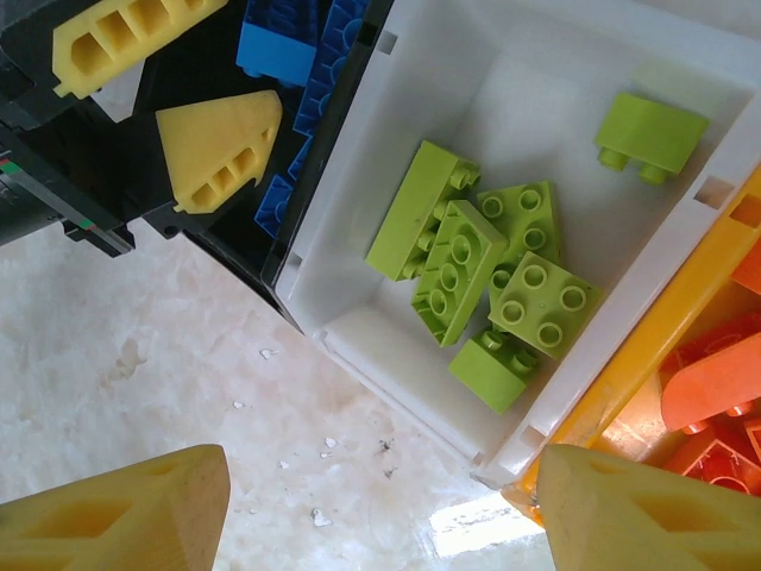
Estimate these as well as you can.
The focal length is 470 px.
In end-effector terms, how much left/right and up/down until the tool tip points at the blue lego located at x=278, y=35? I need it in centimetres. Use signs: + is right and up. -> -4.3, 8.4
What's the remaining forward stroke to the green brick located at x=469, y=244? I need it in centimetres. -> 11.8
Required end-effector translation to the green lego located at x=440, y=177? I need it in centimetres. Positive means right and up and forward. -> 2.6, 2.8, 13.4
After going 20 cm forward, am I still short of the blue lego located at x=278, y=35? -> no
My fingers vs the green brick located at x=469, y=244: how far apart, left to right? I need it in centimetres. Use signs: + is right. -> 3.7
